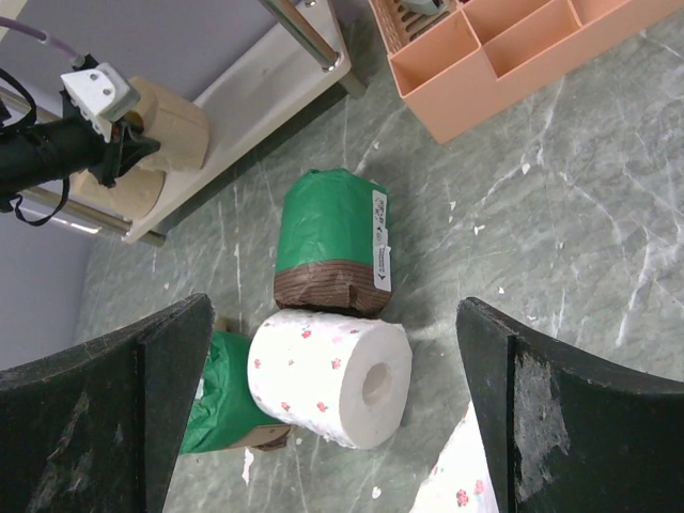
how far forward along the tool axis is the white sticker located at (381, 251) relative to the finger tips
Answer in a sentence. The approach-axis offset between the TCP and the white sticker located at (381, 251) is 17.6 centimeters.
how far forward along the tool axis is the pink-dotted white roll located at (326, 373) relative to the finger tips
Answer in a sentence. The approach-axis offset between the TCP and the pink-dotted white roll located at (326, 373) is 5.6 centimeters.
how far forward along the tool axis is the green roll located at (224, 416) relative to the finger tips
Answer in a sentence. The approach-axis offset between the TCP and the green roll located at (224, 416) is 4.5 centimeters.
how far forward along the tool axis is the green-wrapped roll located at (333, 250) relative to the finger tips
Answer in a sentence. The approach-axis offset between the TCP and the green-wrapped roll located at (333, 250) is 16.4 centimeters.
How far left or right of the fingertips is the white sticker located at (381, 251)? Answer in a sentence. The lateral offset of the white sticker located at (381, 251) from the gripper fingertips is 3.2 centimeters to the right.
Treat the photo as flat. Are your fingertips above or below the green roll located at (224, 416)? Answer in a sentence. In the photo, the fingertips are above the green roll located at (224, 416).
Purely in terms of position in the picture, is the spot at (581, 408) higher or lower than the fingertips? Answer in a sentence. The spot at (581, 408) is lower in the picture.
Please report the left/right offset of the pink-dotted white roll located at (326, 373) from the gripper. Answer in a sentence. Taken left-right from the claw, the pink-dotted white roll located at (326, 373) is located 1.6 centimeters to the left.
